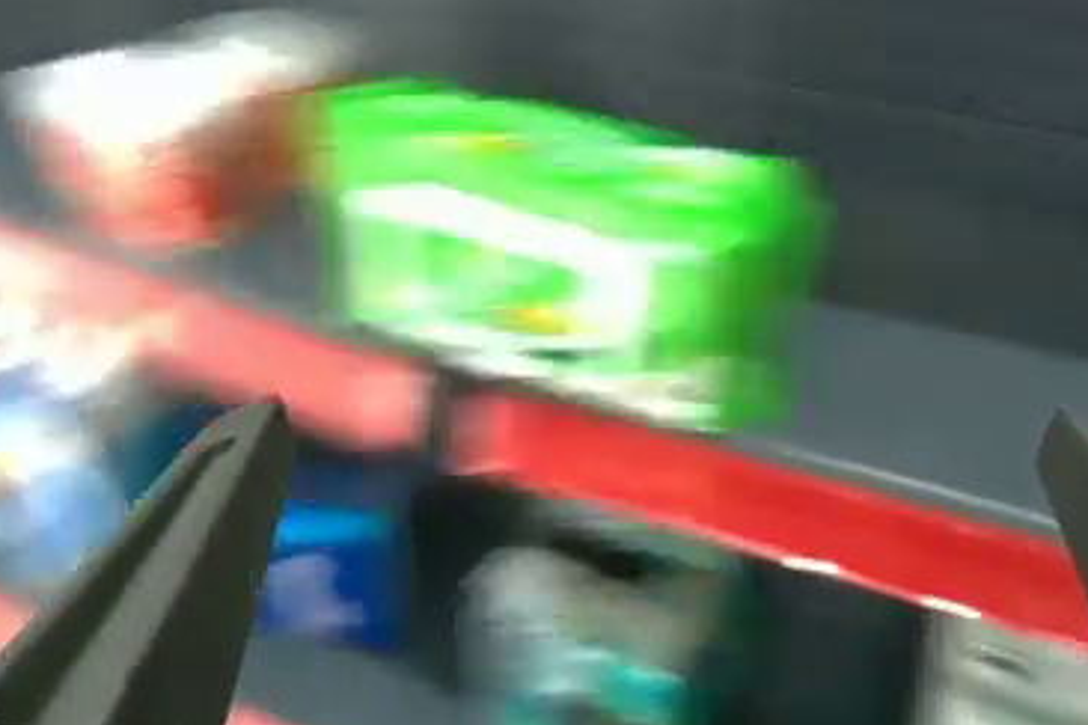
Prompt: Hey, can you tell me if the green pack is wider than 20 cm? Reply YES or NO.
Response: NO

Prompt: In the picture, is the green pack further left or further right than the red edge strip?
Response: Left

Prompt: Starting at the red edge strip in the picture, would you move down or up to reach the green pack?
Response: Up

